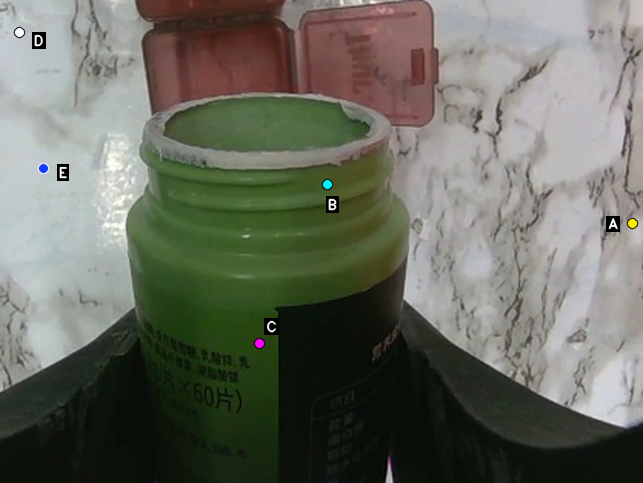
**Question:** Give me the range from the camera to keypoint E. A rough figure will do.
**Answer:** About 0.18 metres from the camera.

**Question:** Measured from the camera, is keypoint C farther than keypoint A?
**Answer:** No.

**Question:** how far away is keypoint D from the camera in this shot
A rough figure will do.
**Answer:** About 0.17 metres from the camera.

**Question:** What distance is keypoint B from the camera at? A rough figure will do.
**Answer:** I'd say 0.08 metres.

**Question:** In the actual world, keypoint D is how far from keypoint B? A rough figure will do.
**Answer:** I get 0.14 metres.

